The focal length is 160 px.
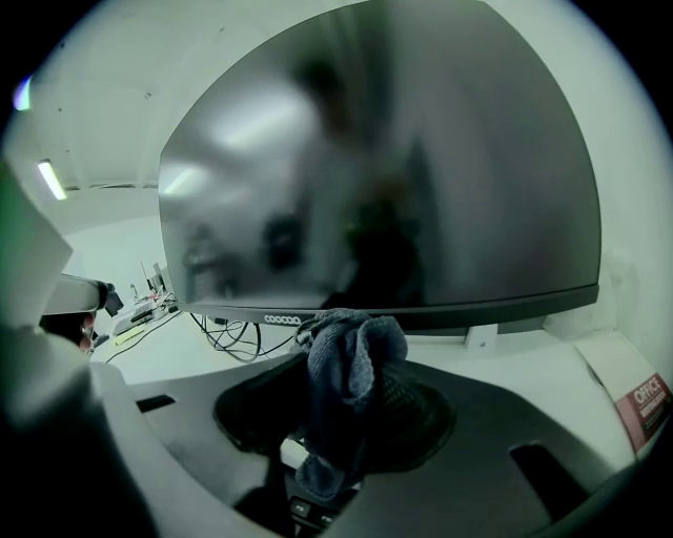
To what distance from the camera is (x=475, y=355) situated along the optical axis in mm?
173
